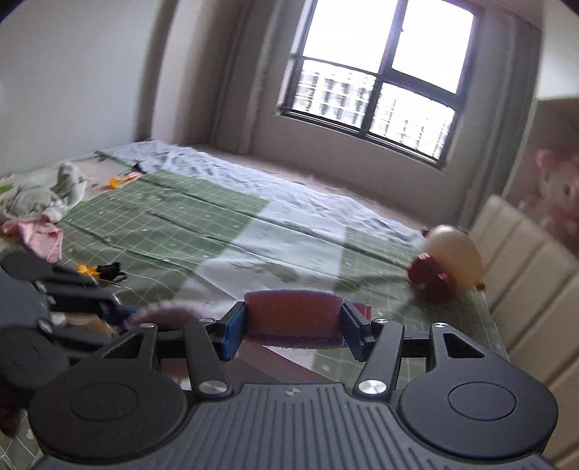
Mirror the photo across its vertical centre line. From the red sponge block located at column 293, row 311, which way is the yellow toy now, left or right? left
To group a napkin with the yellow toy, which side of the photo, left or right, should it be placed on? right
